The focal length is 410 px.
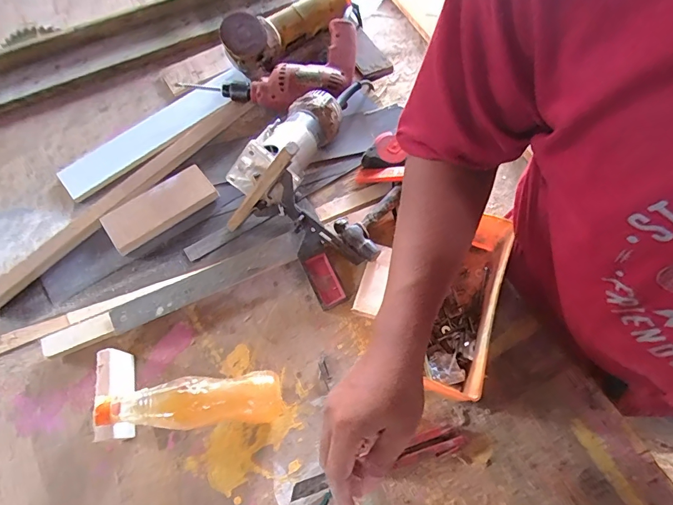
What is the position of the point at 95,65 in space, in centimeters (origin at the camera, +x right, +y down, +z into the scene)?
(-45.8, -35.5, 78.5)

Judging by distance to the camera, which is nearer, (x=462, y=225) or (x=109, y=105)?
(x=462, y=225)

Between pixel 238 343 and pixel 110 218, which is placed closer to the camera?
pixel 238 343

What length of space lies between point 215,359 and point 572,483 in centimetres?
46.3

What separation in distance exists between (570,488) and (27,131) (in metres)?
0.99

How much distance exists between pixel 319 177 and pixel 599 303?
44.1 cm

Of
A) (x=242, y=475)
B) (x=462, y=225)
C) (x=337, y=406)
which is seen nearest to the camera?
(x=337, y=406)

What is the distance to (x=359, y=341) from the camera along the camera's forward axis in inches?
22.16

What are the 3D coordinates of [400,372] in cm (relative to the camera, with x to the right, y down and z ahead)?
(5.8, 10.8, 37.3)

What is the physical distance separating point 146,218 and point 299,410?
0.36 meters

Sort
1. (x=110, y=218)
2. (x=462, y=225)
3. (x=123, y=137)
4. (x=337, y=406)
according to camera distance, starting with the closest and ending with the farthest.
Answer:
(x=337, y=406) < (x=462, y=225) < (x=110, y=218) < (x=123, y=137)

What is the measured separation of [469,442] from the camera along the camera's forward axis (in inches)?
19.97

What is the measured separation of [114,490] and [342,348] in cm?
32.0

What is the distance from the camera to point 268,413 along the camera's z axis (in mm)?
485

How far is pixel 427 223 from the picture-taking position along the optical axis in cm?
41.4

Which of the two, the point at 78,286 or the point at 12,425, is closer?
the point at 12,425

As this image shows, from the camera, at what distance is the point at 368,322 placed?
1.882 feet

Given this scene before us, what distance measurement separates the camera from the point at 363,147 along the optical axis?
27.20 inches

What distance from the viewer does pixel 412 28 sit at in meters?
1.92

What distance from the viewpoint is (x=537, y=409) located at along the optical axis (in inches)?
20.58

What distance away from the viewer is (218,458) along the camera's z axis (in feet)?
1.65

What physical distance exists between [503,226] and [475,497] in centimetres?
33.5

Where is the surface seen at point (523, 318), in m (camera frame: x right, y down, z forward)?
(0.259, 0.091, 0.572)
